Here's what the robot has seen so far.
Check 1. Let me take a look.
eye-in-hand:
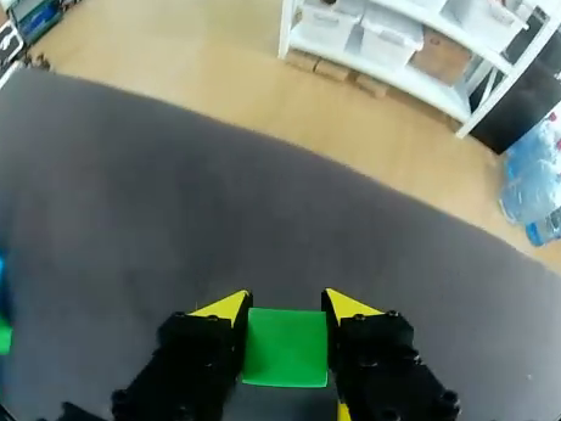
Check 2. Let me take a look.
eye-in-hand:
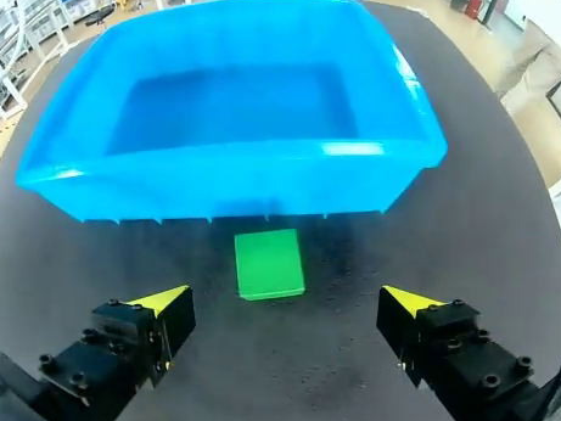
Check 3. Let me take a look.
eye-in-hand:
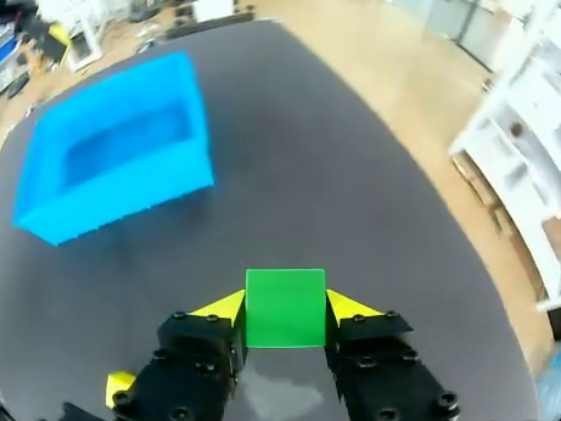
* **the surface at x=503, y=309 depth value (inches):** 7.4
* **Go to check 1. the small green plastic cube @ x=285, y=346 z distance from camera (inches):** 3.5
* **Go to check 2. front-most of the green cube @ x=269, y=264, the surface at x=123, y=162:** surface at x=123, y=162
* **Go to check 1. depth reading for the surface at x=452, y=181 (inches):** 41.1
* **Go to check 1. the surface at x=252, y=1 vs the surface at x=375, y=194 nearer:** surface at x=375, y=194
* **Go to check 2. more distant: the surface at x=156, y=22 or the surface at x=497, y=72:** surface at x=497, y=72
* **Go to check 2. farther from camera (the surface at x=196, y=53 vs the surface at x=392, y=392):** surface at x=196, y=53
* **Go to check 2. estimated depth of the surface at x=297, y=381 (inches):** 4.5
